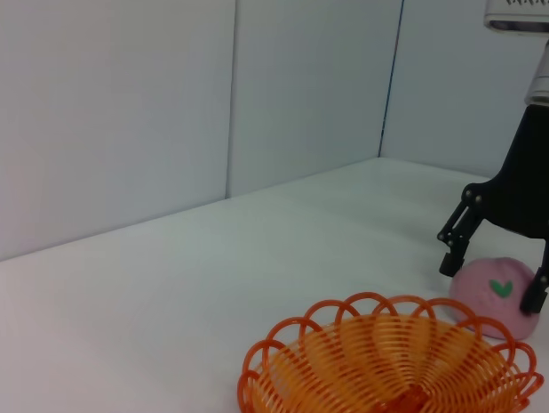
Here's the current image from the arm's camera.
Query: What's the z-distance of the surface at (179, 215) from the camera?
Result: I'd say 0.566 m.
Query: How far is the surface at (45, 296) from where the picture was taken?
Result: It's 0.392 m away.
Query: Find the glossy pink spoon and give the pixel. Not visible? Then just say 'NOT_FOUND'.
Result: NOT_FOUND
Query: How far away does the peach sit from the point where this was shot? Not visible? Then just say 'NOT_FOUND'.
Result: 0.370 m.
